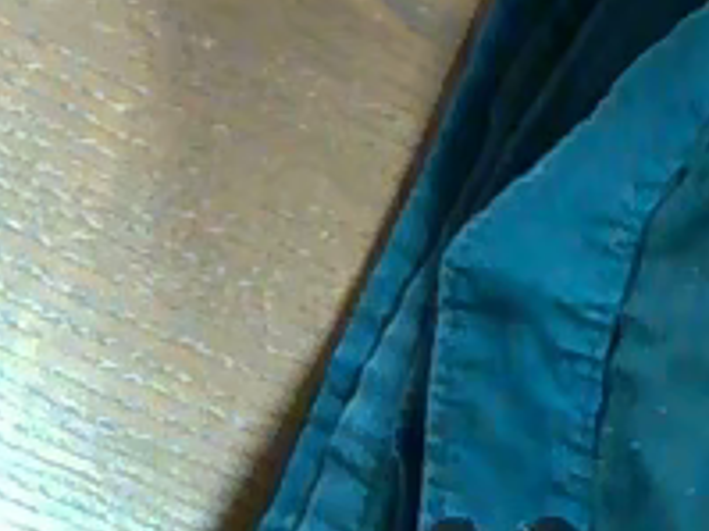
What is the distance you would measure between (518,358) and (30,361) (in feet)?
0.30

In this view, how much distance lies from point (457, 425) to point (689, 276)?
58 millimetres

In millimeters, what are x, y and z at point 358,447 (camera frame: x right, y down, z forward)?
(1, 34, 226)

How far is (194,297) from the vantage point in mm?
232

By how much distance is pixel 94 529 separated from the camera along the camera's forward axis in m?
0.23

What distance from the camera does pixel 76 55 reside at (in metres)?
0.22

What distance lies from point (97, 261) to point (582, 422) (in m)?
0.10

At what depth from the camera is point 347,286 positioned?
23.9 centimetres

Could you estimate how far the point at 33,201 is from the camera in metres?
0.22

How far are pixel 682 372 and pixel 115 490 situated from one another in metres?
0.11

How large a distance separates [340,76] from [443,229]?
0.04 meters

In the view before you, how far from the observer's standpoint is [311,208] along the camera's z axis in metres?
0.24

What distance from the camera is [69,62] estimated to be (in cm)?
22.3

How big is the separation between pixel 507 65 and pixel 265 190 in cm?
5.6

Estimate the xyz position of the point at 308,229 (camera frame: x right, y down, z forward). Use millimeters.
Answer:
(-9, -7, 236)

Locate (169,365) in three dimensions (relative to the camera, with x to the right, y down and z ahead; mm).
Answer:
(-35, 19, 232)

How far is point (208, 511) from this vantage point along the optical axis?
0.774 ft

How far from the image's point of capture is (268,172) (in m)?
0.23
